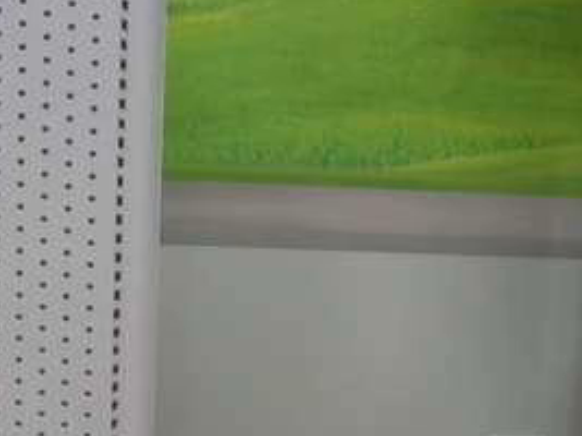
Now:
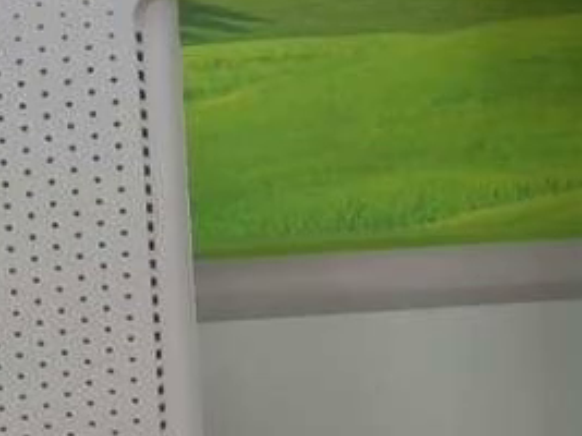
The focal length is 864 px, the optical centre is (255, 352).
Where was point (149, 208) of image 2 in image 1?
[122, 64]
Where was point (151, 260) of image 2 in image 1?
[120, 119]
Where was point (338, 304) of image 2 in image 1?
[304, 239]
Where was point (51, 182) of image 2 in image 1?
[21, 24]
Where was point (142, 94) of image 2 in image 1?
out of view
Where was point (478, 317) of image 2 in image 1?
[443, 266]
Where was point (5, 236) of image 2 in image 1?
out of view
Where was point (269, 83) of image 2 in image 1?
[254, 6]
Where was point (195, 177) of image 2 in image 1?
[170, 94]
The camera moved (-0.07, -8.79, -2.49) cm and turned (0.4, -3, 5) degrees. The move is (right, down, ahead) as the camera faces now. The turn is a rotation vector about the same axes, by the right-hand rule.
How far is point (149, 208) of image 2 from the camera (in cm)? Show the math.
Match in image 1: (122, 64)
Lens distortion: small
With the camera's turn undone = (122, 64) rotated by (-0.4, 3, -5) degrees = (144, 83)
Shift in y = 83 − 208 = -125 px
Pixels from centre = 83 − 352 = -269 px
Depth = (focal length × move down − pixels from centre × move ahead) / shift = (864 × (-8.79) − (-269) × (-2.49)) / (-125) = (-7594.56 − 669.81) / (-125) = -8264.37 / (-125) = 66.1 cm
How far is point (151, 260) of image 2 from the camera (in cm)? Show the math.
Match in image 1: (120, 119)
Lens distortion: small
With the camera's turn undone = (120, 119) rotated by (-0.4, 3, -5) degrees = (147, 138)
Shift in y = 138 − 260 = -122 px
Pixels from centre = 138 − 352 = -214 px
Depth = (focal length × move down − pixels from centre × move ahead) / shift = (864 × (-8.79) − (-214) × (-2.49)) / (-122) = (-7594.56 − 532.86) / (-122) = -8127.42 / (-122) = 66.6 cm
